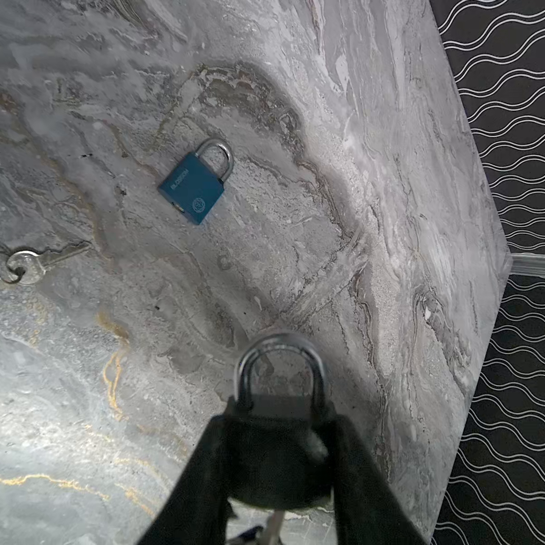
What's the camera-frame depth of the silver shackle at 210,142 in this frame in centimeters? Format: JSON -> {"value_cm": 24.0}
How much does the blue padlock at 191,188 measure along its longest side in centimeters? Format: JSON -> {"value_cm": 6.4}
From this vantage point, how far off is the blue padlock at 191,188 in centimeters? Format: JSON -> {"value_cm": 22.0}
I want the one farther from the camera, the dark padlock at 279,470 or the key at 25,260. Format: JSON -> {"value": "key"}
